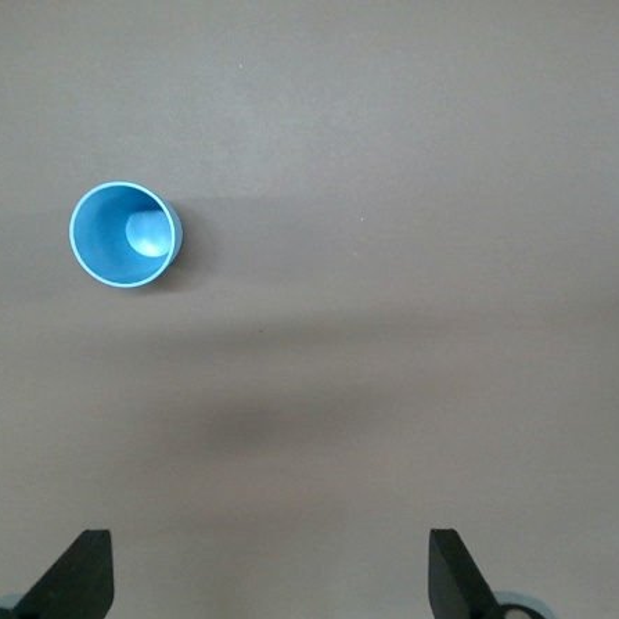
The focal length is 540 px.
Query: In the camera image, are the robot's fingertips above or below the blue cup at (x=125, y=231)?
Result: Below
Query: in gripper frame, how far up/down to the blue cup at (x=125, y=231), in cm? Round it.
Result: up: 13
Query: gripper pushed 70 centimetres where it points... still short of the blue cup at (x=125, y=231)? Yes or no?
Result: No
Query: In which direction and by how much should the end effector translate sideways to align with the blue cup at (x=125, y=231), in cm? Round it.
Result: left: 16
